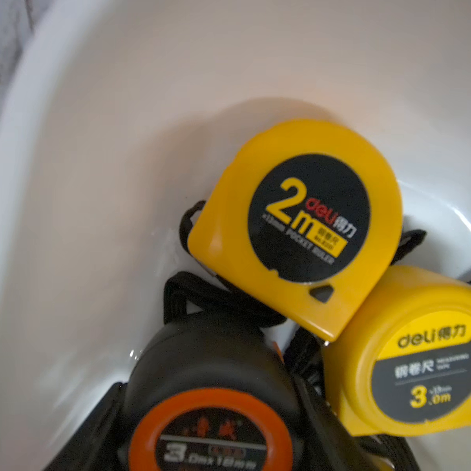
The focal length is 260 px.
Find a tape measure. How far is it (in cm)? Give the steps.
Position in the image: (298, 228)
Opposite edges: (227, 168), (387, 266)
Size in pixels = sqrt((387 - 227)**2 + (266 - 168)**2) = 188 px
True size ~ 5.5 cm
Depth = focal length * true size / size in pixels = 260 * 5.5 / 188 = 7.6 cm
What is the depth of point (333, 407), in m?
0.09
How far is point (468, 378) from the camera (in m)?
0.09
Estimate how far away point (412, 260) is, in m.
0.11
